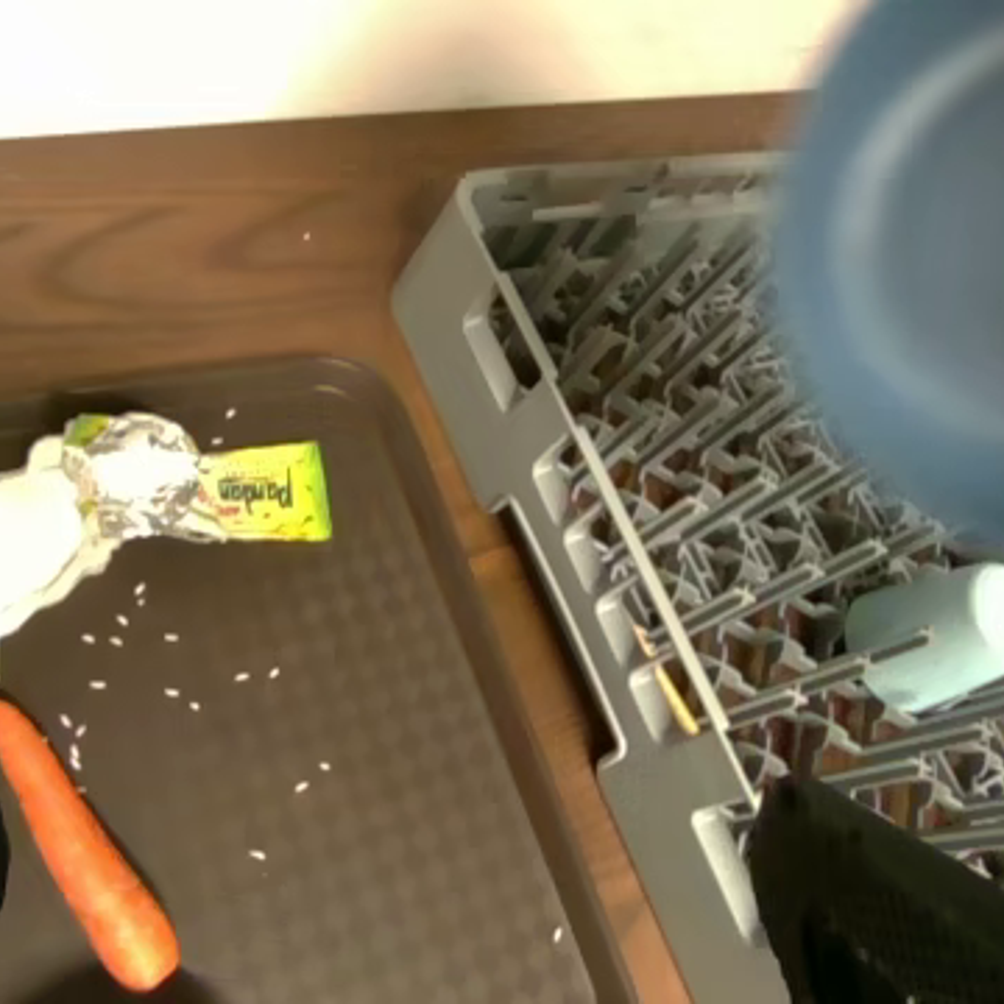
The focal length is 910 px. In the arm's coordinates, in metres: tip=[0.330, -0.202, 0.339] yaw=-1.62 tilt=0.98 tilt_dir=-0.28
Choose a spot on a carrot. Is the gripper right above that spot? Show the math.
Carrot: pixel (112, 904)
Going straight down, the gripper lands at: (112, 933)
Error right in the picture ≈ -0.001 m
Error up in the picture ≈ 0.010 m
Picture right, in the arm's axes = (cos(yaw), sin(yaw)) = (cos(-1.62), sin(-1.62)) = (-0.049, -0.999)
Picture up, in the arm's axes = (-sin(yaw), cos(yaw)) = (0.999, -0.049)
Move = error right × picture right + error up × picture up = -0.001 × (-0.049, -0.999) + 0.010 × (0.999, -0.049) = (0.010, 0.001) m
Goal = tip + move = (0.330, -0.202) + (0.010, 0.001) = (0.340, -0.201) m
Distance to move = √(0.010² + 0.001²) = 0.010 m
Lined up (within 0.02 m)? 0.010 < 0.02, so yes
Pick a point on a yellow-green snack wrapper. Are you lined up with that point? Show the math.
Yellow-green snack wrapper: pixel (260, 500)
Going straight down, the gripper lands at: (112, 933)
Error right in the picture ≈ 0.048 m
Error up in the picture ≈ 0.211 m
Picture right, in the arm's axes = (cos(yaw), sin(yaw)) = (cos(-1.62), sin(-1.62)) = (-0.049, -0.999)
Picture up, in the arm's axes = (-sin(yaw), cos(yaw)) = (0.999, -0.049)
Move = error right × picture right + error up × picture up = 0.048 × (-0.049, -0.999) + 0.211 × (0.999, -0.049) = (0.208, -0.058) m
Goal = tip + move = (0.330, -0.202) + (0.208, -0.058) = (0.538, -0.260) m
Distance to move = √(0.208² + (-0.058)²) = 0.216 m
Lined up (within 0.02 m)? 0.216 ≥ 0.02, so no
